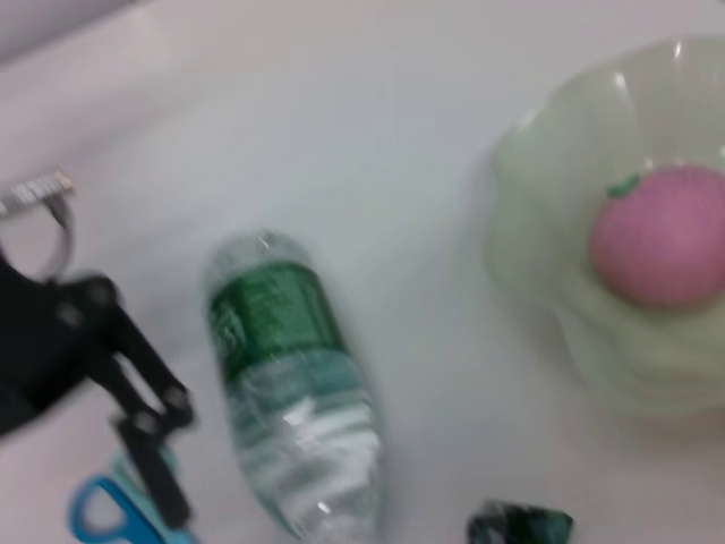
What distance is the surface at [655, 287] from the camera at (meters)? 0.295 meters
When you look at this picture and think about how far things are from the camera, which would you say is nearer, the surface at [87, 48] or the surface at [297, 455]? The surface at [297, 455]
how about the surface at [334, 336], is it farther than 0.52 meters from the camera No
I want to know how far the surface at [255, 41] is from the camera. (Unit: meters) 0.539 meters
Checking: how far is the surface at [682, 197] from my camera right now (meters)? 0.289 meters
What's the as-the-crow-flies distance from the bottle @ [295, 396] to the surface at [682, 197] (meters)? 0.180 meters
i need the depth for the bottle @ [295, 396]
(Unit: meters) 0.276 meters
Distance between the surface at [297, 455] and the surface at [334, 336] please
(Unit: meters) 0.060 meters
